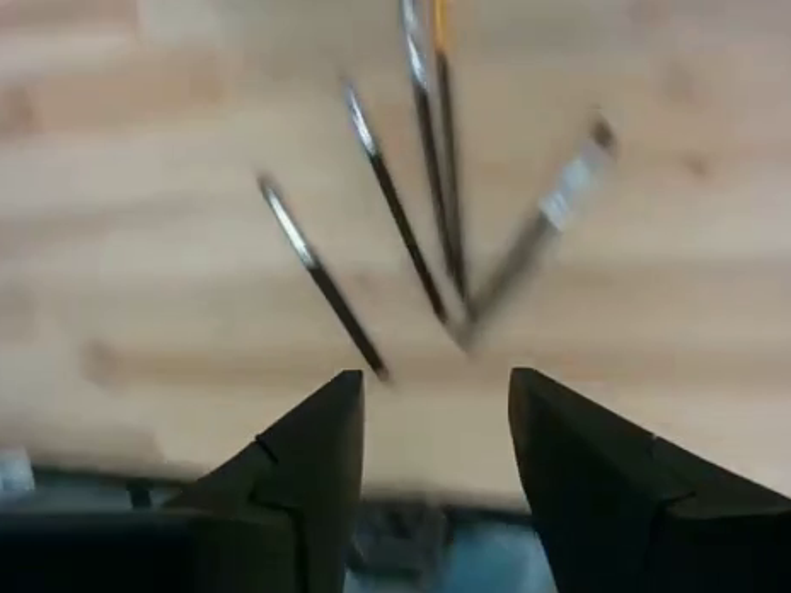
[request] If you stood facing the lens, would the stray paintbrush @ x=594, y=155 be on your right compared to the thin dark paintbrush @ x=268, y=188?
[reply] no
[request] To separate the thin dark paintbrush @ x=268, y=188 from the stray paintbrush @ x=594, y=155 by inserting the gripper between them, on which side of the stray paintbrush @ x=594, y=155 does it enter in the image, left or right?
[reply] left
